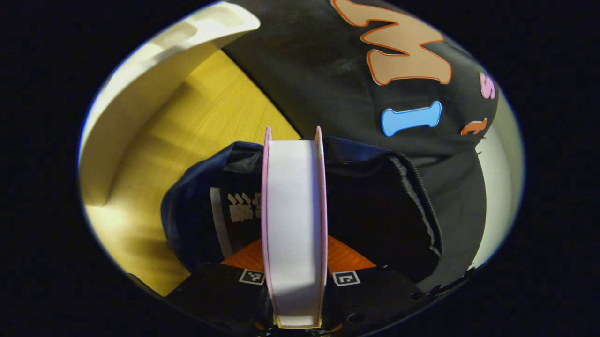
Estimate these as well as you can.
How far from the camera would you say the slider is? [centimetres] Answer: The camera can't see the slider from here.
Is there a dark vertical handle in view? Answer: nope
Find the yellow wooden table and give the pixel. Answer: (197, 135)
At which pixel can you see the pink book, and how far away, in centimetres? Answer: (293, 220), 7.5 cm
